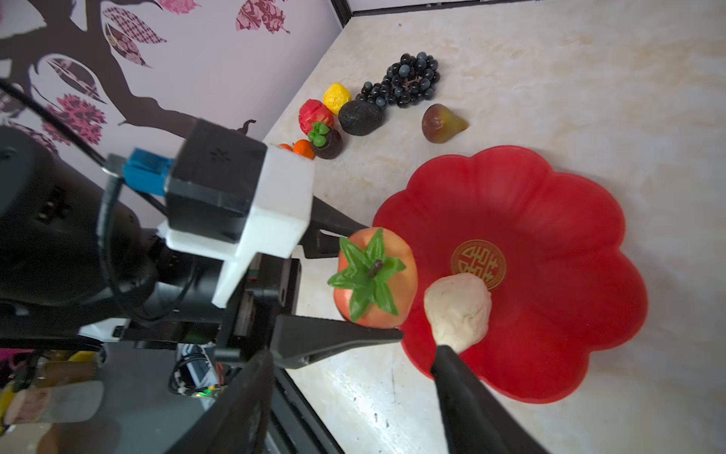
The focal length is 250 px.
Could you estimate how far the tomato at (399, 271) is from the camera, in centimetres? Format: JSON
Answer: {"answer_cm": 14.0}
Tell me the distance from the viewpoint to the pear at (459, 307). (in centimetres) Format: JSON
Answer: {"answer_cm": 24.5}
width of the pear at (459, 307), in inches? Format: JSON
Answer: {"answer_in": 2.6}
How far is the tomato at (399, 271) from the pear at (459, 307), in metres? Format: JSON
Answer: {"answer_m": 0.141}
